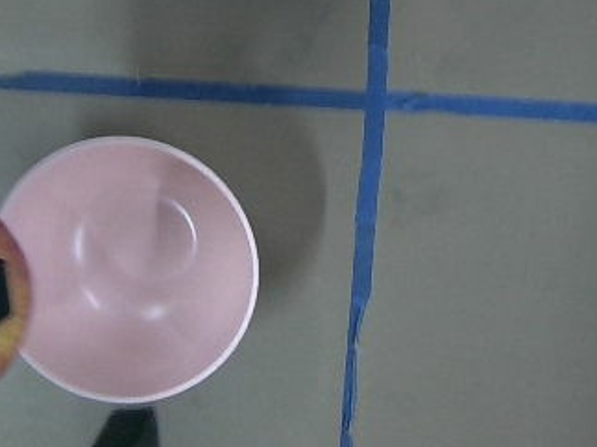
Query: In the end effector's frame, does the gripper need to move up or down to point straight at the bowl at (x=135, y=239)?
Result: Down
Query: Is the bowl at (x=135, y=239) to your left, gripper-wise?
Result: Yep
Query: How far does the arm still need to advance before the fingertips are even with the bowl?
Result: 265 mm
